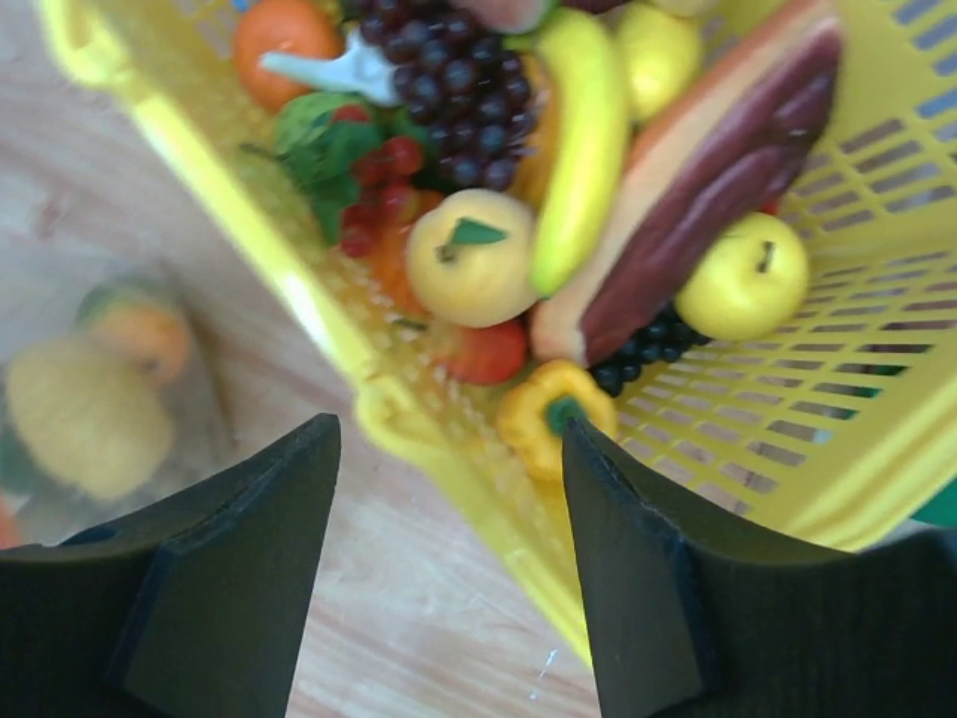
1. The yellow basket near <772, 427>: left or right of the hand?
right
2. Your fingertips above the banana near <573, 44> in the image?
no
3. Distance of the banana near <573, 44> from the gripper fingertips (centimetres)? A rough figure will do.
24 centimetres
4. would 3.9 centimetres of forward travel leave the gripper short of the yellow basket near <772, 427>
yes
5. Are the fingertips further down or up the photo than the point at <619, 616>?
up
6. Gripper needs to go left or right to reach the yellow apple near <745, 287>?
right
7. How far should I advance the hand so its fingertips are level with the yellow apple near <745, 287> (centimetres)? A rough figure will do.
17 centimetres
